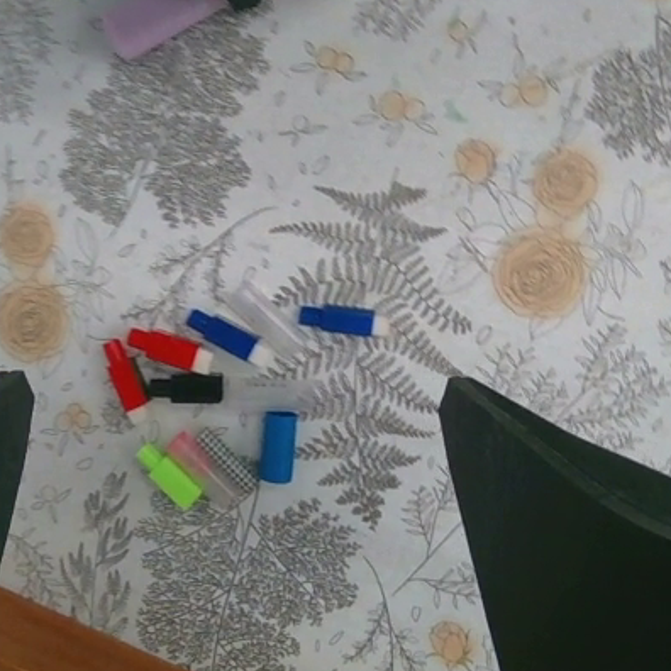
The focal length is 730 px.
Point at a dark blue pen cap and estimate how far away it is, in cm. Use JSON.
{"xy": [278, 432], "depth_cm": 32.7}
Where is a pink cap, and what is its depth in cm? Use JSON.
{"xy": [178, 0], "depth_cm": 33.3}
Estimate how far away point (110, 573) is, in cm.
35.4
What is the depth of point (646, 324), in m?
0.32
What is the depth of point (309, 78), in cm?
33.0
